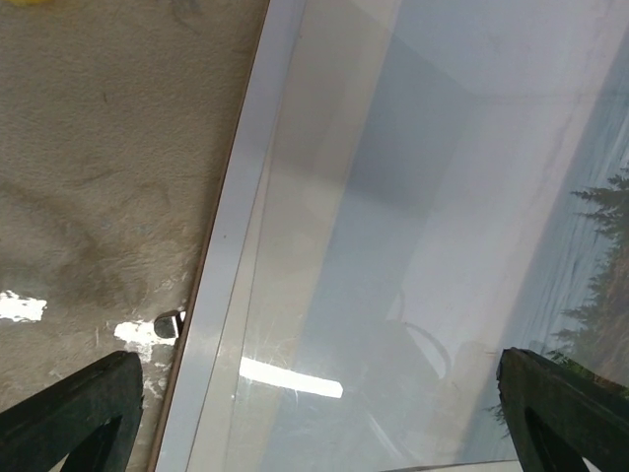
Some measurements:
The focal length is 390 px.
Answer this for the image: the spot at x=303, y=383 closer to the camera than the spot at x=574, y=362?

Yes

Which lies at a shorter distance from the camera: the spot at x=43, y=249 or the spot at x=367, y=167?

The spot at x=43, y=249 sits closer.

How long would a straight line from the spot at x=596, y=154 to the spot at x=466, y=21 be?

They're about 87 millimeters apart.

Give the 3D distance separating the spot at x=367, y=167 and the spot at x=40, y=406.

Around 104 millimeters.

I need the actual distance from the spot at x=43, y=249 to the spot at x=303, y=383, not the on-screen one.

Best guess: 95 millimeters.

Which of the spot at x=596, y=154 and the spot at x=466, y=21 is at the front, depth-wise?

Pretty sure it's the spot at x=466, y=21.

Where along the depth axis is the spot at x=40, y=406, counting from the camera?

I'd estimate 66 millimeters.

